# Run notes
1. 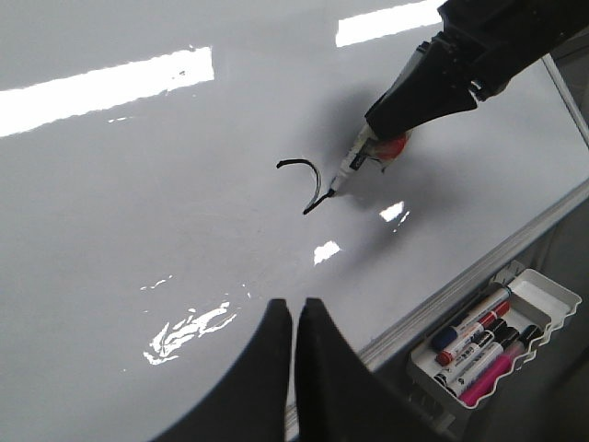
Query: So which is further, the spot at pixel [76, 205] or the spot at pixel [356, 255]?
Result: The spot at pixel [356, 255].
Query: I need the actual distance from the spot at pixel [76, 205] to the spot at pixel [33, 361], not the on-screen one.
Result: About 0.088 m.
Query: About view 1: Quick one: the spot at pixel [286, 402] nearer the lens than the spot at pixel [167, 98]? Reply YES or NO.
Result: YES.
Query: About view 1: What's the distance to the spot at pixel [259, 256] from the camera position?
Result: About 0.325 m.
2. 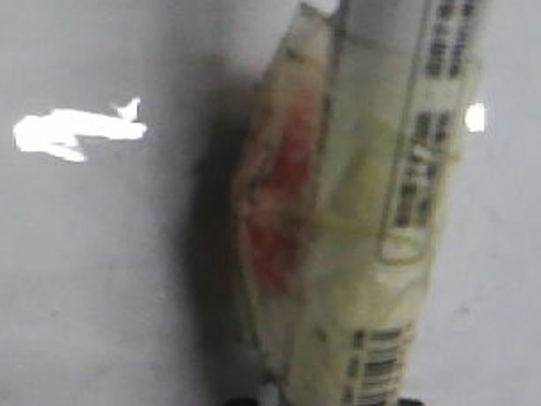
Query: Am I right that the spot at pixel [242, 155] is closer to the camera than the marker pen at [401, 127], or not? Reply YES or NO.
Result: NO.
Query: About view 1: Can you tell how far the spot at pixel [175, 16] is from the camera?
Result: About 0.337 m.
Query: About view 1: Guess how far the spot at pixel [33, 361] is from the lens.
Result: About 0.247 m.
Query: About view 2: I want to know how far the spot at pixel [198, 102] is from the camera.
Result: About 0.110 m.
